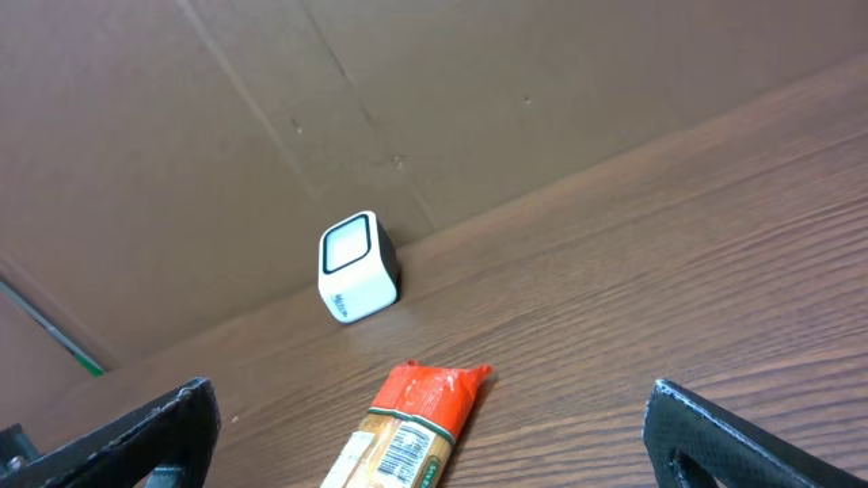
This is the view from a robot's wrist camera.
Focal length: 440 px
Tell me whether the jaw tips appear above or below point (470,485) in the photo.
The jaw tips appear above point (470,485) in the photo.
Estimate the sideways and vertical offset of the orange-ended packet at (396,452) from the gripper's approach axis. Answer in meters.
It's 0.023m to the left and 0.179m down.
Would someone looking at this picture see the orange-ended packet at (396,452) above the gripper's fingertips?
No.
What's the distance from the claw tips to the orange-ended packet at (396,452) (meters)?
It measures 0.226m.
